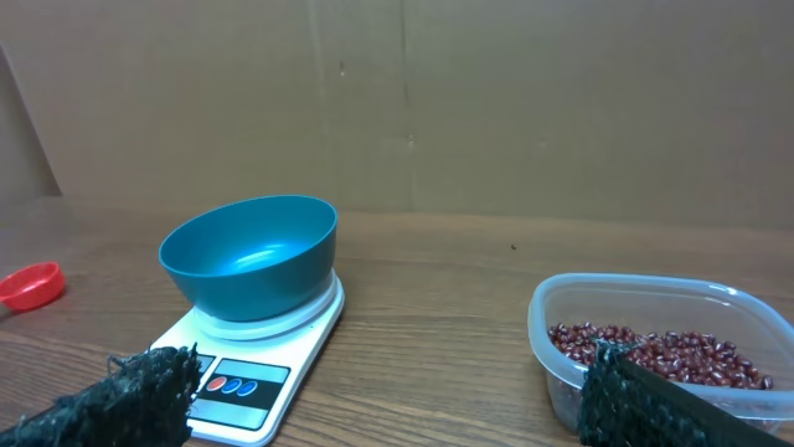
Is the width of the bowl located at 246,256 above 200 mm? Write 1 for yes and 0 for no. 0
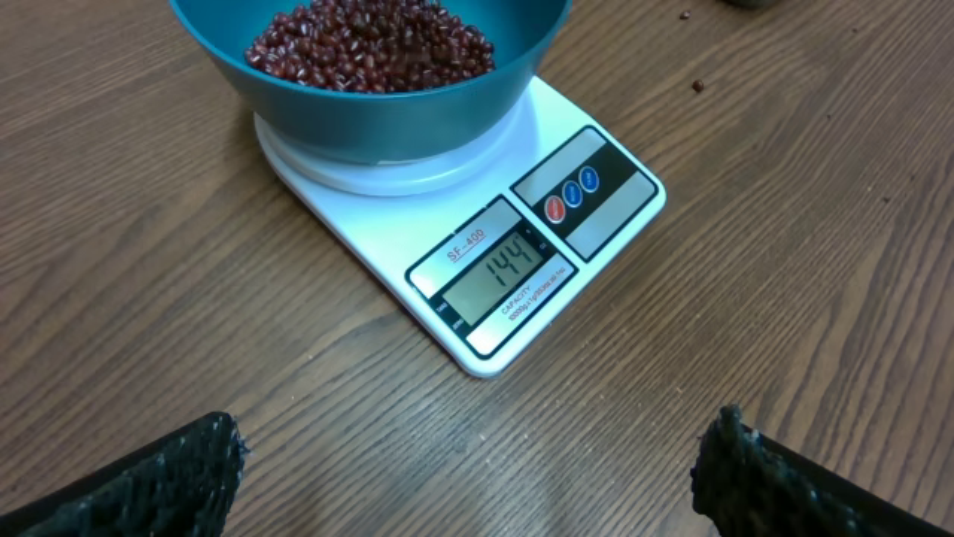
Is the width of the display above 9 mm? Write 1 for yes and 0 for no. 1
